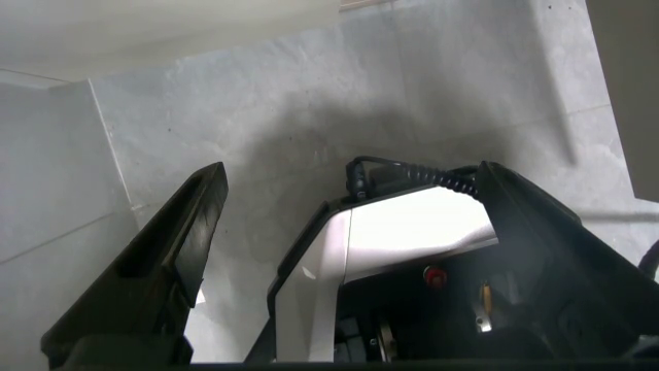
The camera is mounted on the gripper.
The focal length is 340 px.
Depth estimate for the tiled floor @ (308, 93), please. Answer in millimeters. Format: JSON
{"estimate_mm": 616}

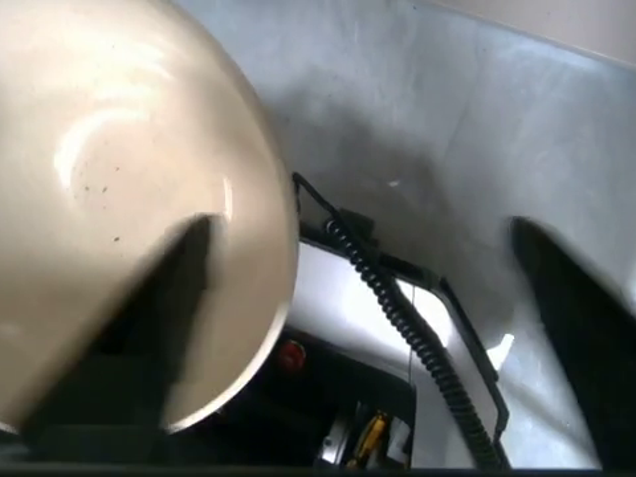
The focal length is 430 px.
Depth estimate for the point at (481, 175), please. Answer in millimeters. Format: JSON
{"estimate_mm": 593}

